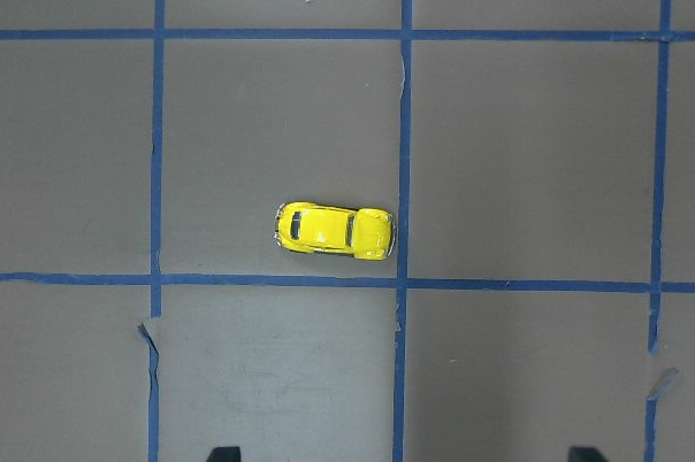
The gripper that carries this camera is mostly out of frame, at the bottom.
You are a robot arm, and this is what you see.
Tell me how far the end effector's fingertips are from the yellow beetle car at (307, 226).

35.2 cm

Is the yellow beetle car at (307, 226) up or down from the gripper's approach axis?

up

